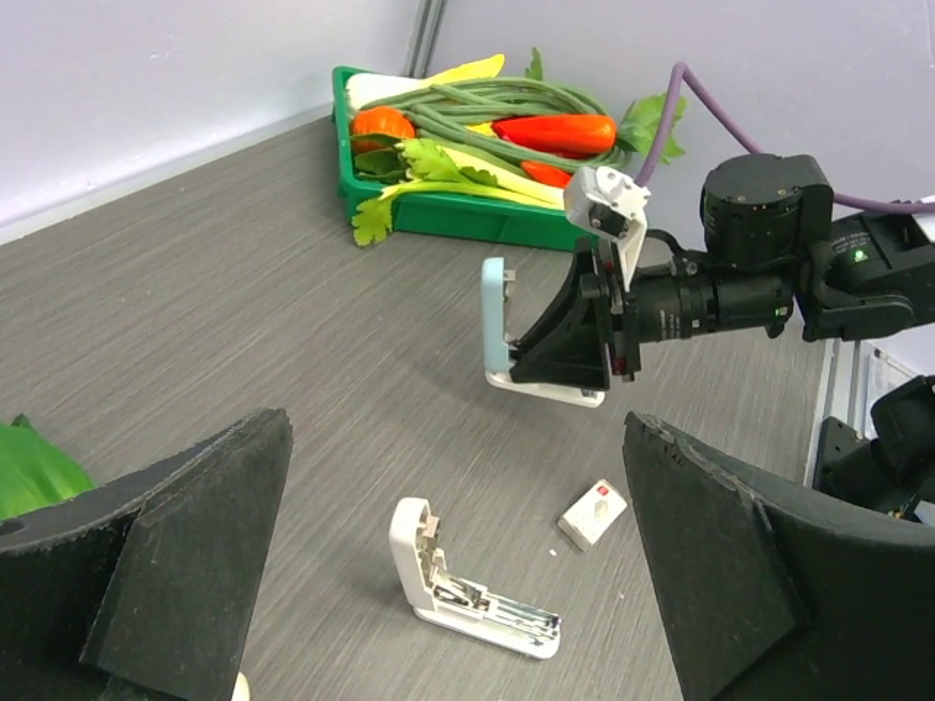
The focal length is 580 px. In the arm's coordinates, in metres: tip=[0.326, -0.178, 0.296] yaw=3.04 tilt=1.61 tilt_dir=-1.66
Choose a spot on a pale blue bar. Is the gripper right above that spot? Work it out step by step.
Pale blue bar: pixel (497, 323)
Where the gripper would land: (338, 678)
Offset right in the image ≈ 0.077 m
Offset up in the image ≈ 0.221 m
Image right, in the arm's axes = (cos(yaw), sin(yaw)) = (cos(3.04), sin(3.04)) = (-0.995, 0.101)
Image up, in the arm's axes = (-sin(yaw), cos(yaw)) = (-0.101, -0.995)
Move = offset right × image right + offset up × image up = 0.077 × (-0.995, 0.101) + 0.221 × (-0.101, -0.995) = (-0.099, -0.212) m
New position = tip + move = (0.326, -0.178) + (-0.099, -0.212) = (0.227, -0.390) m
Distance to move = √((-0.099)² + (-0.212)²) = 0.234 m
Lined up (within 0.02 m)? 0.234 ≥ 0.02, so no
